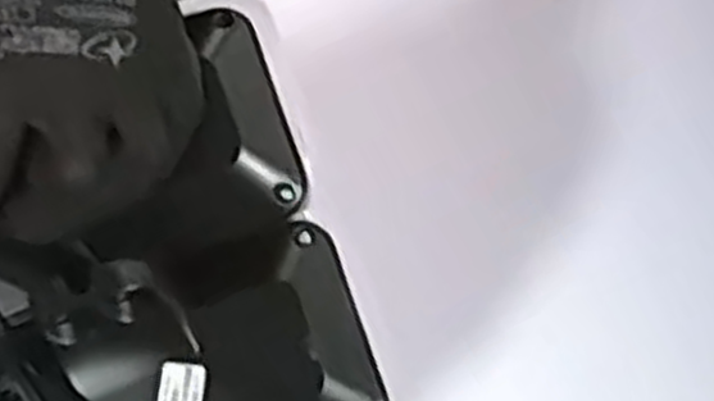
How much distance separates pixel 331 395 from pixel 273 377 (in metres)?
0.022

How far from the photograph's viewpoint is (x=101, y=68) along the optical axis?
1.178ft

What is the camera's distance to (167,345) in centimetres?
38.1

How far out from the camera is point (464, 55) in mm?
442

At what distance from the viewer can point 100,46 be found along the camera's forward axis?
35.4 centimetres

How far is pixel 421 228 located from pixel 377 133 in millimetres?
45

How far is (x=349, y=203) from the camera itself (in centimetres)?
41.3

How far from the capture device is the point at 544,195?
0.429 metres

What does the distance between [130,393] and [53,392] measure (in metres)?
0.026

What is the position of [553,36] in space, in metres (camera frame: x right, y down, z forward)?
(0.090, -0.076, 0.447)

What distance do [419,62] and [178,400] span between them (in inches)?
6.89

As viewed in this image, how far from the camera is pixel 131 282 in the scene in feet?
1.178

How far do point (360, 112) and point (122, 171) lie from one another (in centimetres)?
10.9

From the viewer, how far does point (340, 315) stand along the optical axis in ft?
1.275

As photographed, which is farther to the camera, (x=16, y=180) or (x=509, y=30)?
(x=509, y=30)

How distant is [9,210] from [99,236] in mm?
40

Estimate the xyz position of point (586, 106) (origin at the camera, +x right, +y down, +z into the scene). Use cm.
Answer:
(10.5, -4.3, 44.1)

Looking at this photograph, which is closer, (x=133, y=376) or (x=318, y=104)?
(x=133, y=376)

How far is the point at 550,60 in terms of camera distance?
1.459 ft

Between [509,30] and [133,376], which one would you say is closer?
[133,376]

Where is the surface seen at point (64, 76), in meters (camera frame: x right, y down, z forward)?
(-0.097, -0.042, 0.356)
